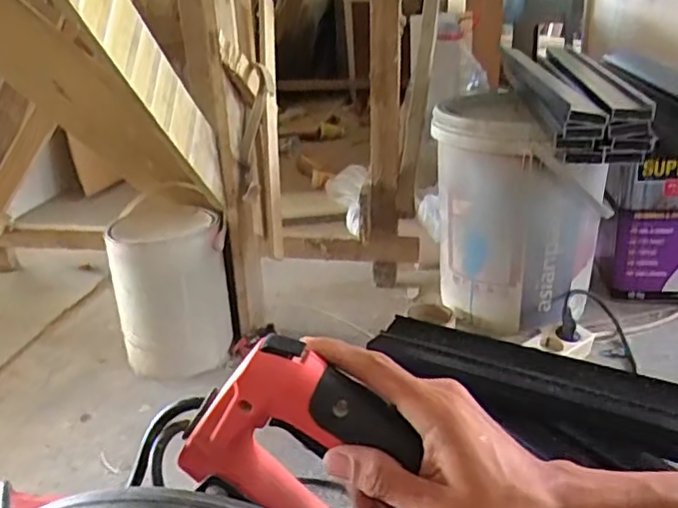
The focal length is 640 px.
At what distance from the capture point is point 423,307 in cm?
114.7

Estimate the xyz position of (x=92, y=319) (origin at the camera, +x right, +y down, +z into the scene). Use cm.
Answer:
(-43.8, 11.7, 115.7)

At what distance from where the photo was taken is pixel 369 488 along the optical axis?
13.27 inches

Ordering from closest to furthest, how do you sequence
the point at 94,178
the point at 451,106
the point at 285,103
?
the point at 451,106
the point at 94,178
the point at 285,103

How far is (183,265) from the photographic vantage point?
0.971m

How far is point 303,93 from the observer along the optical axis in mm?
2734

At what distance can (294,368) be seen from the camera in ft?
1.150

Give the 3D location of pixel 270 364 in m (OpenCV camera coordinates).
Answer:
(-0.037, 0.060, 0.352)

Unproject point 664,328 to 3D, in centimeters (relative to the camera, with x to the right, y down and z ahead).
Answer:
(55.0, 12.7, 106.9)

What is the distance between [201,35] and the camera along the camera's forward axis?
2.958ft

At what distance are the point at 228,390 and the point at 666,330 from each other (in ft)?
3.072

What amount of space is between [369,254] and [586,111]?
58.0 cm

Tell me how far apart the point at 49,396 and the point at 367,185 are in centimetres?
62.2

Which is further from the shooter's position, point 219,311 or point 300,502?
point 219,311

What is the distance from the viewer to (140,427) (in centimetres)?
90.9

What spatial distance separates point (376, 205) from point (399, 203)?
0.047 m

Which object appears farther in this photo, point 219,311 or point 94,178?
point 94,178

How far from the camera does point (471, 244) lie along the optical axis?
1.012m

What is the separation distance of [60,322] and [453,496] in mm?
1006

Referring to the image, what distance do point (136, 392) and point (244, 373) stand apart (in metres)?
0.700

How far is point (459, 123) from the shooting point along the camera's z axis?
1.003 metres

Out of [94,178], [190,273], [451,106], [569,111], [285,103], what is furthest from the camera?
[285,103]
